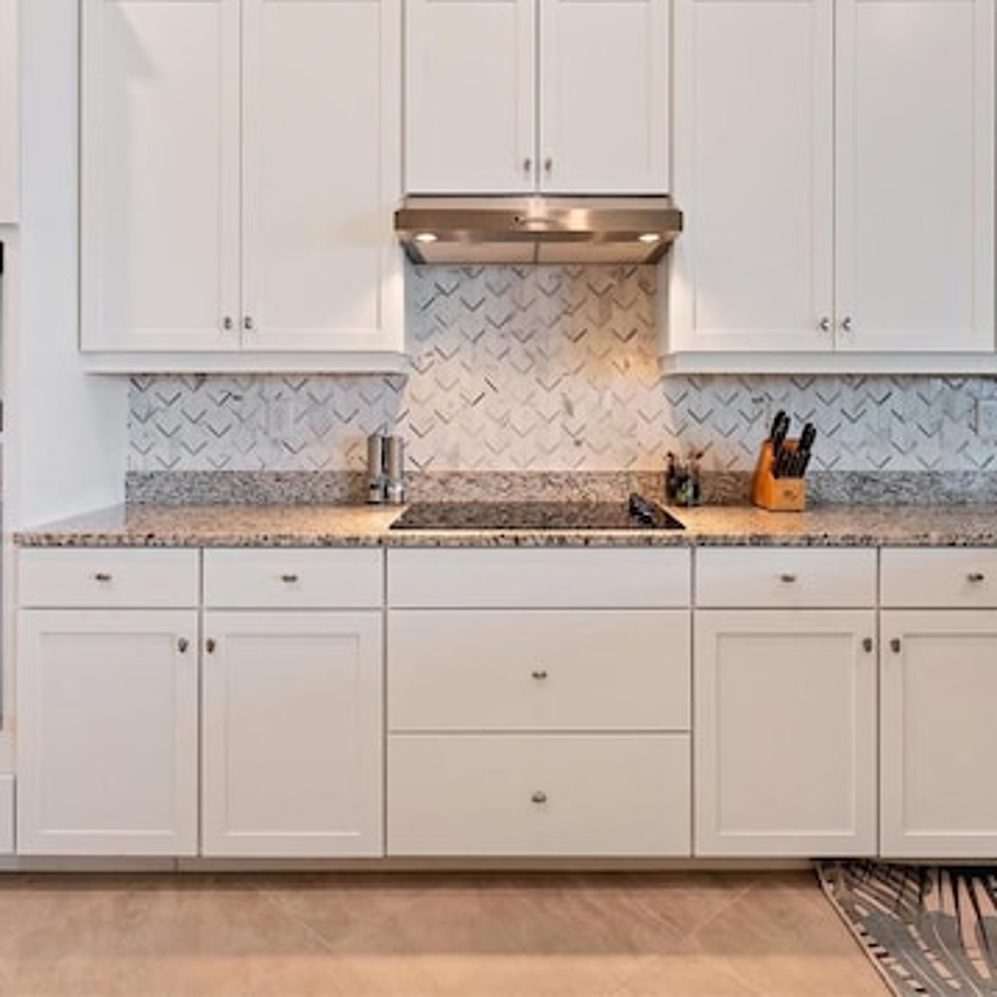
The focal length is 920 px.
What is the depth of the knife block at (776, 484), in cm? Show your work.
Opposite edges: (787, 440), (787, 512)
Physical size ≈ 21.4 cm
Apparent size = 512 - 440 = 72 px
Depth = focal length * physical size / apparent size = 920 * 21.4 / 72 = 273.4 cm
